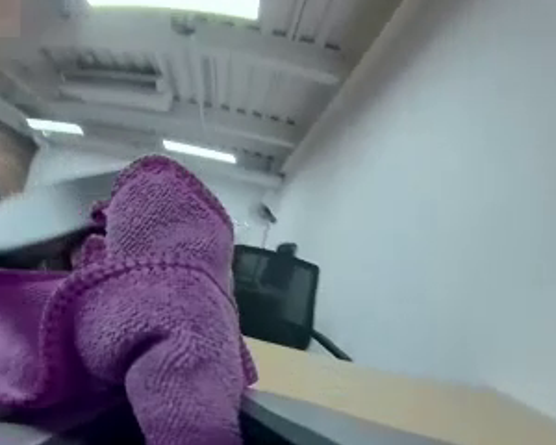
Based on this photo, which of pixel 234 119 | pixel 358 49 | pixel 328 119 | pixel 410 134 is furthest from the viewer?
pixel 234 119

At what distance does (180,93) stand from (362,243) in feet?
9.906

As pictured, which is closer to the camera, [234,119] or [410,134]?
[410,134]

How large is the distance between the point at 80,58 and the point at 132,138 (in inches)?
61.28

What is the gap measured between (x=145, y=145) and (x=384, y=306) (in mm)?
4083

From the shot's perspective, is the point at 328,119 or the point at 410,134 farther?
the point at 328,119

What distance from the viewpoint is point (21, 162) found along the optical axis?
11.115ft

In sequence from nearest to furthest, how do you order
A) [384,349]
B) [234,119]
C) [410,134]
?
[384,349]
[410,134]
[234,119]

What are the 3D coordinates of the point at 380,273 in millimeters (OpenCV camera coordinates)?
(524, 247, 1435)

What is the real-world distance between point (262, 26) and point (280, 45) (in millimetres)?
226

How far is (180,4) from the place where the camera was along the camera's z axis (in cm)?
145.6

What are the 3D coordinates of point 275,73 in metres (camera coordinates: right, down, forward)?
(0.024, -1.536, 2.822)

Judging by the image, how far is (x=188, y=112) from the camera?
365.5 cm

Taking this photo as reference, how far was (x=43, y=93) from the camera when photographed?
113.51 inches

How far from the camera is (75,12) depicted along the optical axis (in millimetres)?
1930

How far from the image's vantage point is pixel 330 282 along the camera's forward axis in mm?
1971

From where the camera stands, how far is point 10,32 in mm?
1933

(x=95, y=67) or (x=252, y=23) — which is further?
(x=95, y=67)

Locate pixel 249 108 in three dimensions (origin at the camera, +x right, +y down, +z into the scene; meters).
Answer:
(-0.330, -1.495, 3.618)

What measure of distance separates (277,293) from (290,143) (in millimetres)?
2909

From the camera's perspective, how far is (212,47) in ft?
7.487

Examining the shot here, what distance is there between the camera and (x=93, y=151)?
3.908 metres

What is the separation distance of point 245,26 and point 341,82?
963 mm
